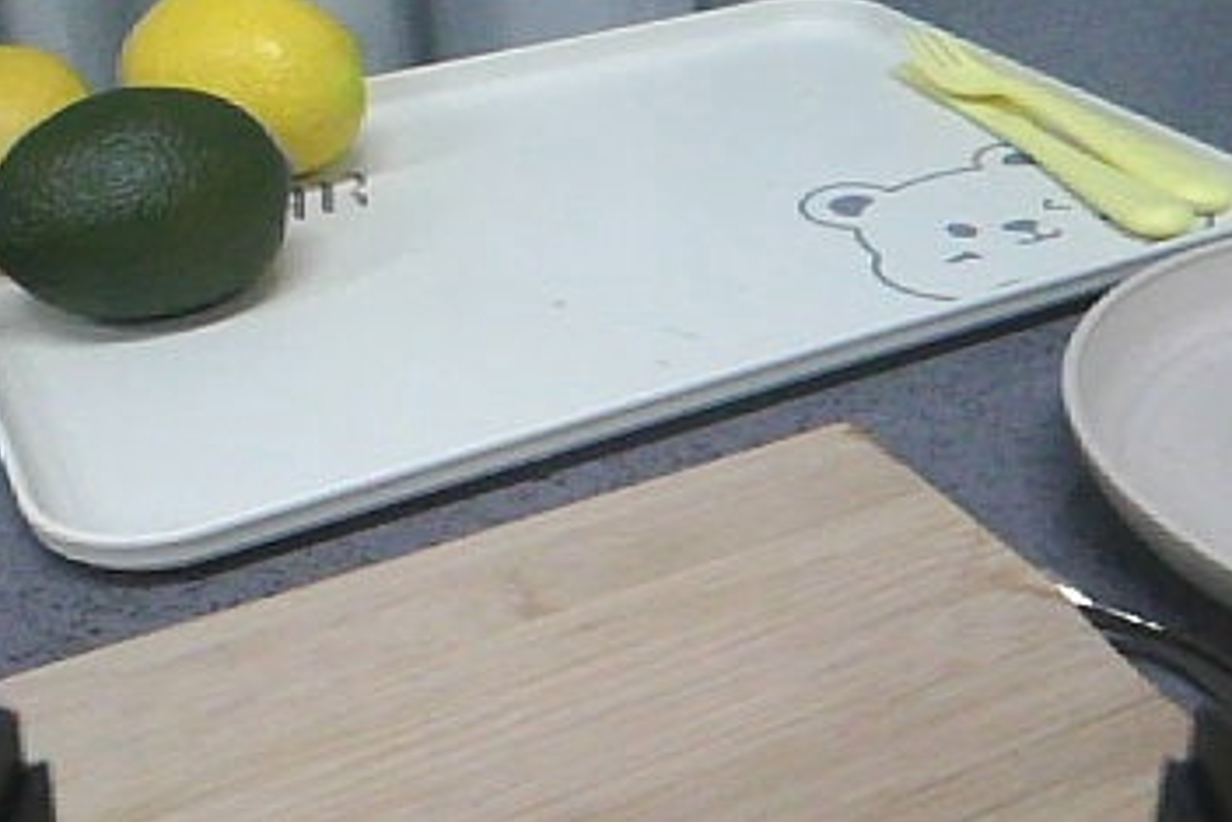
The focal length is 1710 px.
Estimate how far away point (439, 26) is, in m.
0.71
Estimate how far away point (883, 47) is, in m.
0.68
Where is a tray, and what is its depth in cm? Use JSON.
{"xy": [603, 236], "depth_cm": 53.9}
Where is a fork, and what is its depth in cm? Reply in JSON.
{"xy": [960, 71], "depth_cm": 62.7}
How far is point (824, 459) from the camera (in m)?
0.40
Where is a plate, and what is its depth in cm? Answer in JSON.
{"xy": [1209, 369], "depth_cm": 44.3}
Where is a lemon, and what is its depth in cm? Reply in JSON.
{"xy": [253, 43], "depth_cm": 54.5}
